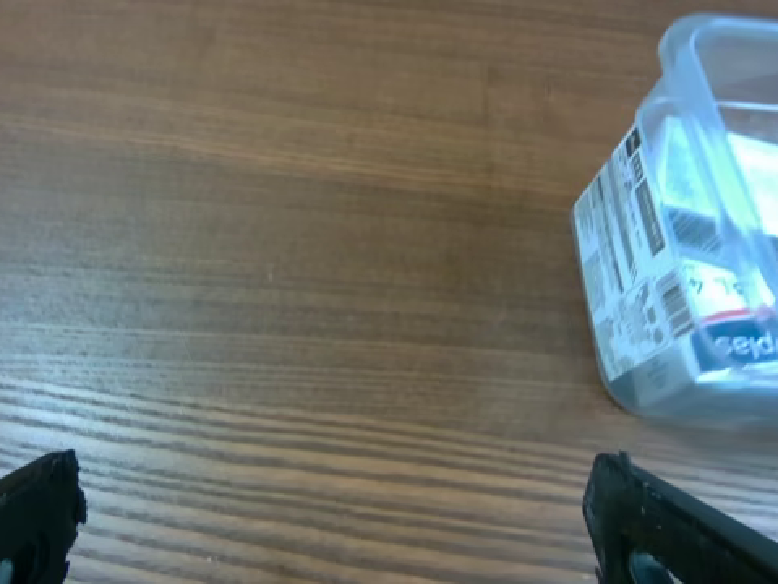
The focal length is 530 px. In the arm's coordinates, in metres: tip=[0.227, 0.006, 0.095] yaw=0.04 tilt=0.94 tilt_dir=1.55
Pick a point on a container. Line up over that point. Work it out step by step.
Container: pixel (715, 205)
Where the gripper would land: (309, 522)
Gap right in the picture ~ 0.112 m
Gap up in the picture ~ 0.080 m
Picture right, in the arm's axes = (cos(yaw), sin(yaw)) = (cos(0.04), sin(0.04)) = (0.999, 0.040)
Picture up, in the arm's axes = (-sin(yaw), cos(yaw)) = (-0.040, 0.999)
Move = gap right * picture right + gap up * picture up = 0.112 * (0.999, 0.040) + 0.080 * (-0.040, 0.999) = (0.109, 0.084) m
Goal = tip + move = (0.227, 0.006) + (0.109, 0.084) = (0.336, 0.090) m
Length of the move = sqrt(0.109**2 + 0.084**2) = 0.138 m
Lined up before the move (within 0.02 m)? 0.138 >= 0.02, so no
